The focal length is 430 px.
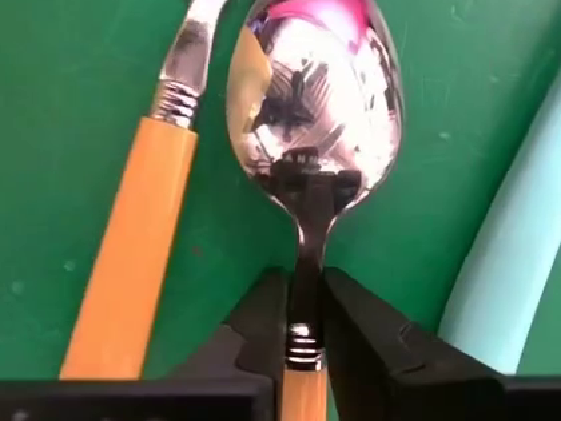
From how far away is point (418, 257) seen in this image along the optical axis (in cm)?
10.2

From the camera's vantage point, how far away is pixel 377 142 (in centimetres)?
8.9

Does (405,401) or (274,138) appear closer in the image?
(405,401)

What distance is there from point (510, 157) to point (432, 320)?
4.2cm

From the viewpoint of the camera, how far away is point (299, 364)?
88mm

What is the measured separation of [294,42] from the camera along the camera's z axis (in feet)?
0.278

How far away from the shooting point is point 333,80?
0.282 ft

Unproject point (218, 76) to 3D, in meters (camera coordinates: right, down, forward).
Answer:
(-0.014, -0.029, 0.095)

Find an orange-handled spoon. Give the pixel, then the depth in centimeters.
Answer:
(305, 78), 8.5 centimeters

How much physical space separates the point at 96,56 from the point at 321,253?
2.47 inches

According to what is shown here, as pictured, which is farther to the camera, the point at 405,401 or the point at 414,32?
the point at 414,32

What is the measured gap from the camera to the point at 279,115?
0.283 feet

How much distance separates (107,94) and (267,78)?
35 mm

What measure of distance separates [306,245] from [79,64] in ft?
0.200

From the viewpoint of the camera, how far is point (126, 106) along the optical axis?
0.093m

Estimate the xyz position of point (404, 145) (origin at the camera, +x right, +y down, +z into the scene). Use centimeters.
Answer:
(2.8, -1.5, 10.0)

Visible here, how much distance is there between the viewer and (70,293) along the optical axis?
0.309 feet
